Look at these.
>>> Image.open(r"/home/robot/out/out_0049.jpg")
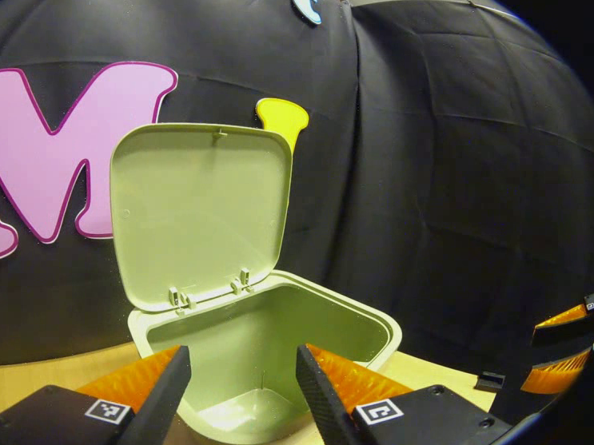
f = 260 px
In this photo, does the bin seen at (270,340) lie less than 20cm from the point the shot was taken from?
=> No.
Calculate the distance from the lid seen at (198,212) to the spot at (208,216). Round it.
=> Looks like 1cm.
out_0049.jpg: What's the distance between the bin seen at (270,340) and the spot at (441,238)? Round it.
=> It comes to 63cm.
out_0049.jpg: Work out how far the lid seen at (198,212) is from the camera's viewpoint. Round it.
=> Close to 21cm.
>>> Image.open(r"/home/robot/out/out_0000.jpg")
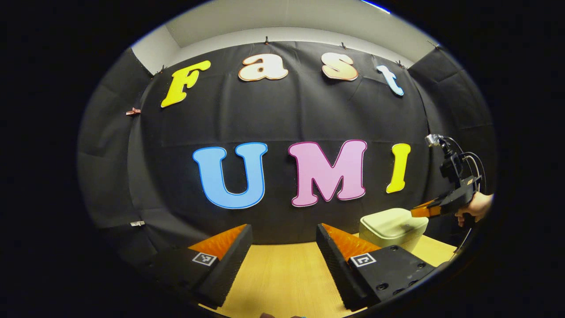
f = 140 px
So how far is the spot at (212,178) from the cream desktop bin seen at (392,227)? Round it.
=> Looks like 69cm.
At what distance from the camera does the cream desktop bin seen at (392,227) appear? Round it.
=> Approximately 28cm.
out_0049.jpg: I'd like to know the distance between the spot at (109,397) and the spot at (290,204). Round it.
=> Straight line: 57cm.
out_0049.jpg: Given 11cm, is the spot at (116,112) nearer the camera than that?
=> No.
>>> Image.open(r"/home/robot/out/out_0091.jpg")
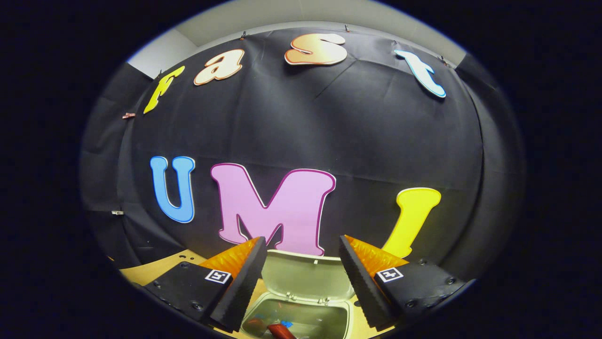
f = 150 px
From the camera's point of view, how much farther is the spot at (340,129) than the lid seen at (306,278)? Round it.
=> The gap is 13cm.
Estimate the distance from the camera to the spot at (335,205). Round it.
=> 35cm from the camera.
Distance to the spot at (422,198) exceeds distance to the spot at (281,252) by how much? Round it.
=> It's 10cm deeper.
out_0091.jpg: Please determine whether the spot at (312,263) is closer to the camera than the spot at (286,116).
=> Yes.
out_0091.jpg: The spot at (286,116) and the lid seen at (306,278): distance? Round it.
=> Best guess: 40cm.
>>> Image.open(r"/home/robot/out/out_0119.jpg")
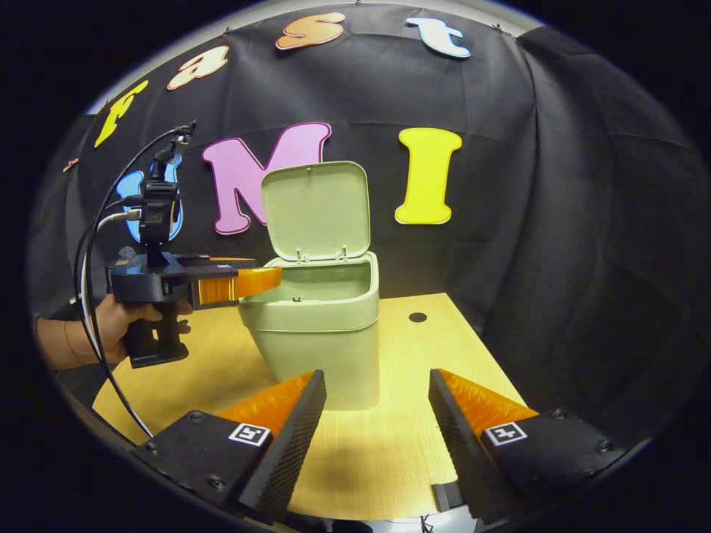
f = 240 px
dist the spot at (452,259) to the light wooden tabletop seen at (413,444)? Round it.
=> Looks like 58cm.
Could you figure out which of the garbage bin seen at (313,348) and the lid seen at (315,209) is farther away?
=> The lid, it's more distant.
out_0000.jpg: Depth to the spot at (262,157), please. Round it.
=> Roughly 57cm from the viewpoint.
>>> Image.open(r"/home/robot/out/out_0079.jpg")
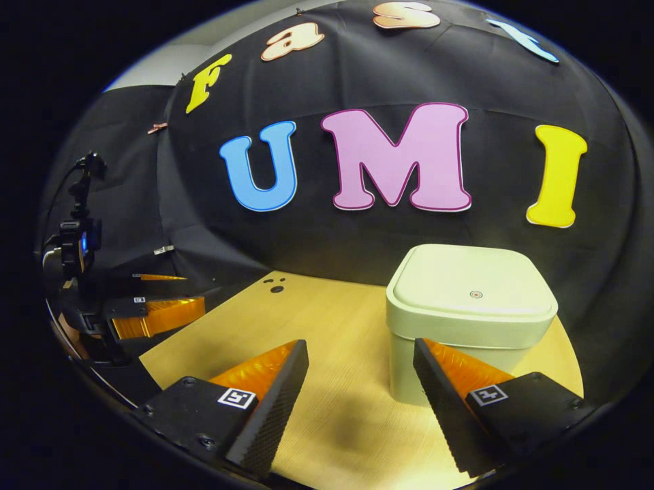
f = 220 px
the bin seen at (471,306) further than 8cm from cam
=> Yes.
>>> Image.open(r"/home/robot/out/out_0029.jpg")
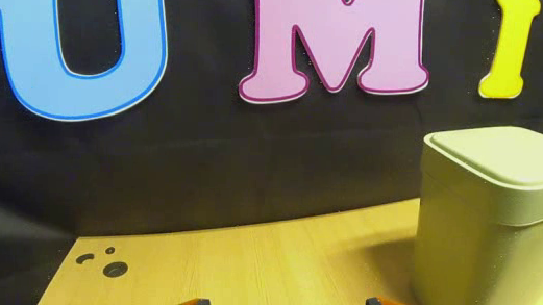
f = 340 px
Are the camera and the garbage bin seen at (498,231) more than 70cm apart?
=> No.
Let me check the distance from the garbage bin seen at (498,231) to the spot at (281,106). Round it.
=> Roughly 40cm.
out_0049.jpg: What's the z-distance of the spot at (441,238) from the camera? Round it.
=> Estimated at 70cm.
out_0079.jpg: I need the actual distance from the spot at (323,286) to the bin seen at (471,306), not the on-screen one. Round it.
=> Estimated: 66cm.
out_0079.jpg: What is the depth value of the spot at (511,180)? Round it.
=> Close to 34cm.
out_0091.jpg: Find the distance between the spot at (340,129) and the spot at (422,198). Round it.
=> About 30cm, straight-line.
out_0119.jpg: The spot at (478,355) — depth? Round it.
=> About 47cm.
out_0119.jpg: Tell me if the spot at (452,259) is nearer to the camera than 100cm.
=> Yes.
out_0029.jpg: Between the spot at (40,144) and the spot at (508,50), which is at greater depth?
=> The spot at (508,50) is further away.
